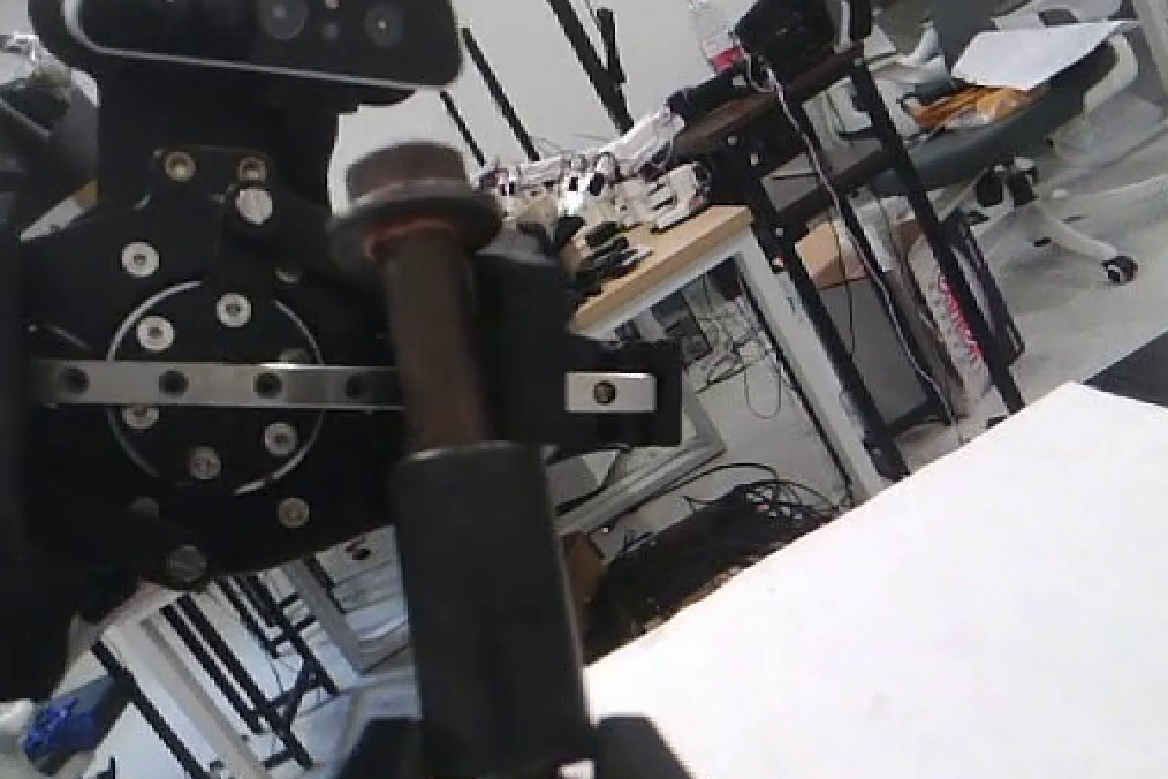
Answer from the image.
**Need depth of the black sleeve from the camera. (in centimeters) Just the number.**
11.4

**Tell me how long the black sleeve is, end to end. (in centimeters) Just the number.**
3.4

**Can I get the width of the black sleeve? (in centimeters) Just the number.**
1.6

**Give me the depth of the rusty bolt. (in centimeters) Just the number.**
12.9

